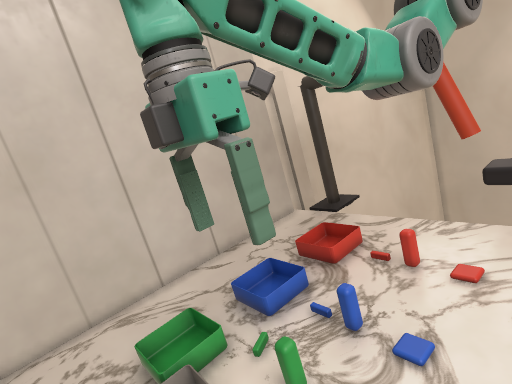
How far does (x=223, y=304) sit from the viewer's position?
0.782 meters

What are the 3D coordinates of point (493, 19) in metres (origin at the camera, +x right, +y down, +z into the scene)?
(1.400, -1.016, 1.812)

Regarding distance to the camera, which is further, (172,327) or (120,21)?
(120,21)

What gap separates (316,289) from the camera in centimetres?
73.1

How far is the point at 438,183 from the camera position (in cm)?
237.8

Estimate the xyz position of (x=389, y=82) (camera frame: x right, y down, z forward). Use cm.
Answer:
(18.7, -15.3, 43.1)

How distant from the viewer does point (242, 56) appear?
3.795ft

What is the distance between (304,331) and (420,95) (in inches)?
84.18

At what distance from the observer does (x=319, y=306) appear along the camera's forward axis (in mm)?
639

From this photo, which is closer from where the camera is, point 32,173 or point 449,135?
point 32,173

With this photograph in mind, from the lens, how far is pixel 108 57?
0.876 metres

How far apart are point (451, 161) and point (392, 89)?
2174 millimetres

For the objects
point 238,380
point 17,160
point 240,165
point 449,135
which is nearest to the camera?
point 240,165

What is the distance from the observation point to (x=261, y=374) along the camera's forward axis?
0.535 meters

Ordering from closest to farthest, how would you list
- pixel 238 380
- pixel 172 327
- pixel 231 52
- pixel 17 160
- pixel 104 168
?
pixel 238 380
pixel 172 327
pixel 17 160
pixel 104 168
pixel 231 52

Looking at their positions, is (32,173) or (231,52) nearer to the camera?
(32,173)

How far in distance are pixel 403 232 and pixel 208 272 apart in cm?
59.1

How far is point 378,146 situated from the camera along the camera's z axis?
1.866 meters

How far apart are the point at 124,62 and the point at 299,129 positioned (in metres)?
0.815

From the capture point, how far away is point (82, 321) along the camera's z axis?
0.843 m

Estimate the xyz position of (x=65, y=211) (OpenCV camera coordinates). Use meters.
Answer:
(-0.506, 0.052, 0.816)

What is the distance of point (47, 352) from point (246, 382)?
594mm

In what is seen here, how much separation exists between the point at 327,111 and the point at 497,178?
921mm
